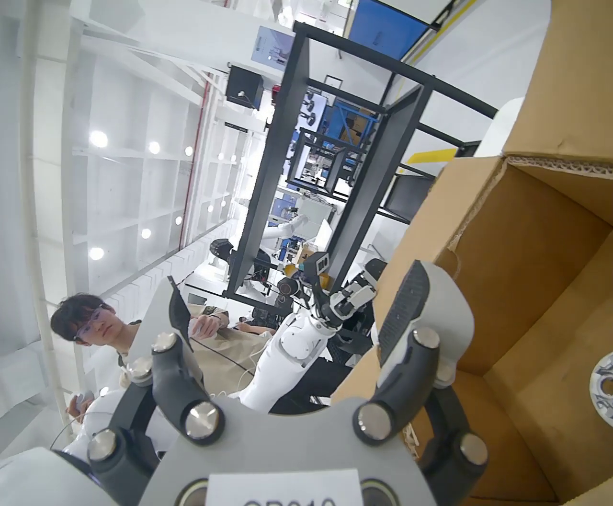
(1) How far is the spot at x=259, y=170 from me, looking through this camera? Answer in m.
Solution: 0.644m
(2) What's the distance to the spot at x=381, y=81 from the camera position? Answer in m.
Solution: 3.184m
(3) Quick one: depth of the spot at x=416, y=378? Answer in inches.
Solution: 2.6in
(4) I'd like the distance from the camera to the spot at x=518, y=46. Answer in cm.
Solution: 119.5cm
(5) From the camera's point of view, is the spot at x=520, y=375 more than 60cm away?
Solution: No
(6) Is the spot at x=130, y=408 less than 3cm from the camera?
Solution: No
